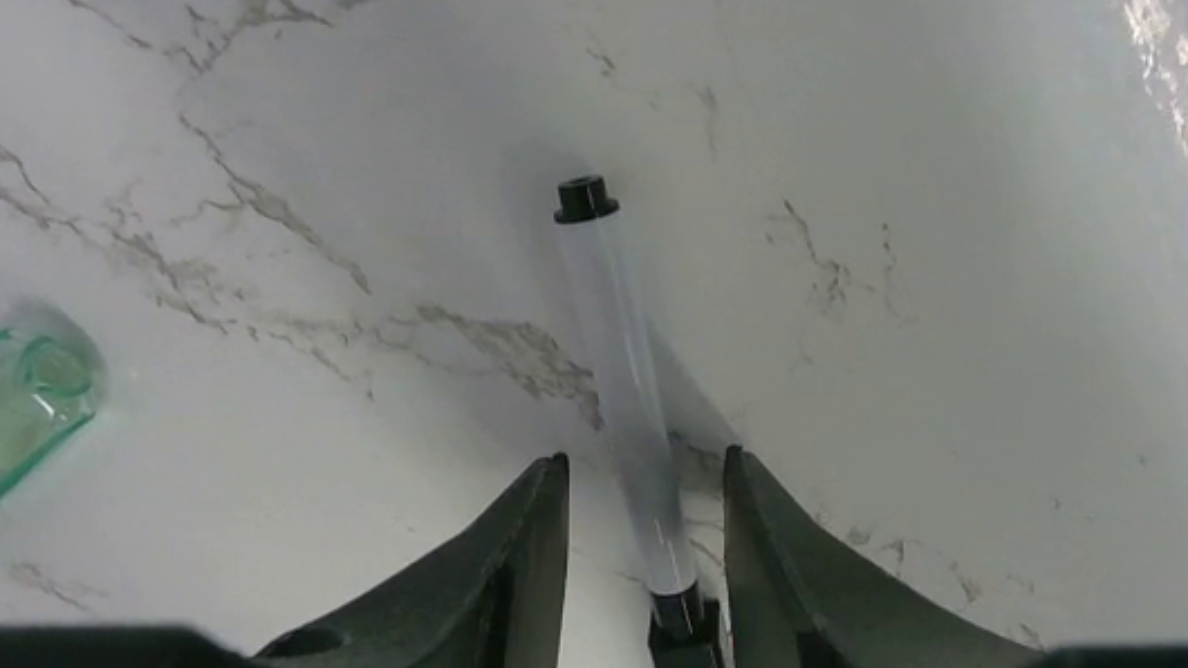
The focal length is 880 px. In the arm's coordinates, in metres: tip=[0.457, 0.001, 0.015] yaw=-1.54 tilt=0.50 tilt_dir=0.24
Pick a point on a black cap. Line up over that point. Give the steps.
Black cap: at (583, 193)
Going straight down, the gripper lands at: (644, 473)
Gap right in the image ≈ -0.009 m
Gap up in the image ≈ 0.047 m
Image right, in the arm's axes = (cos(yaw), sin(yaw)) = (cos(-1.54), sin(-1.54)) = (0.031, -1.000)
Image up, in the arm's axes = (-sin(yaw), cos(yaw)) = (1.000, 0.031)
Move = gap right × image right + gap up × image up = -0.009 × (0.031, -1.000) + 0.047 × (1.000, 0.031) = (0.047, 0.010) m
Target = tip + move = (0.457, 0.001) + (0.047, 0.010) = (0.504, 0.011) m
Distance to move = √(0.047² + 0.010²) = 0.048 m
Lined up already (within 0.02 m)? 0.048 ≥ 0.02, so no
